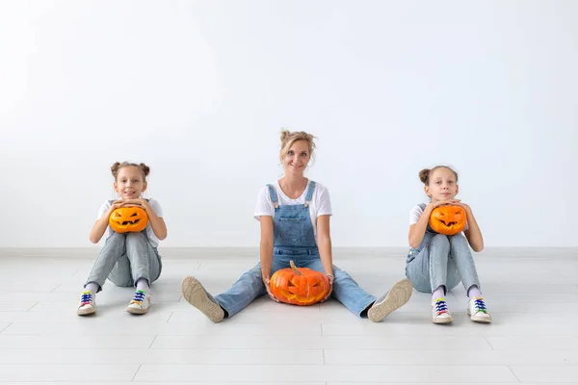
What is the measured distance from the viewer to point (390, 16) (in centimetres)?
393

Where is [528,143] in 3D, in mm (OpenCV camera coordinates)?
(1486, -302, 3996)

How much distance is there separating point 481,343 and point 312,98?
2.06 meters

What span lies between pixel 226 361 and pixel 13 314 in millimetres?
1117

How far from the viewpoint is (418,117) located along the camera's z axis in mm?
3984

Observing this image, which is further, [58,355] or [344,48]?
[344,48]

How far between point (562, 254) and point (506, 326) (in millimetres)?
1748

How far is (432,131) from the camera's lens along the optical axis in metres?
3.98

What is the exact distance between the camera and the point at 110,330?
2477mm

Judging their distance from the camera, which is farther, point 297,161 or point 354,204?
point 354,204

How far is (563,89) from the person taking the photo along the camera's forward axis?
398 centimetres

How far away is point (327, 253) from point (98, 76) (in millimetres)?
1923

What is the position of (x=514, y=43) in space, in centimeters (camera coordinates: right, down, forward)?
(139, -92, 396)

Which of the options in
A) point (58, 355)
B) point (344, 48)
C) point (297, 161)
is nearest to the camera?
point (58, 355)

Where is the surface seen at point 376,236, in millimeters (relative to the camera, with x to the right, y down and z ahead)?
(551, 277, 4070)

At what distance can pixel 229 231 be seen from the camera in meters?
4.07

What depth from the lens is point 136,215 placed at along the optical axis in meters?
2.92

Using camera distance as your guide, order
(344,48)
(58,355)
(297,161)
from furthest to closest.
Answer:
(344,48) > (297,161) > (58,355)

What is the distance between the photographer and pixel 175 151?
3996mm

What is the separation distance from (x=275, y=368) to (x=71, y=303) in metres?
1.24

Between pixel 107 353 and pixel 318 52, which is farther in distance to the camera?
pixel 318 52

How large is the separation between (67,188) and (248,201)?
3.70ft

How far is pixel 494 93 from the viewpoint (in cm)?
398
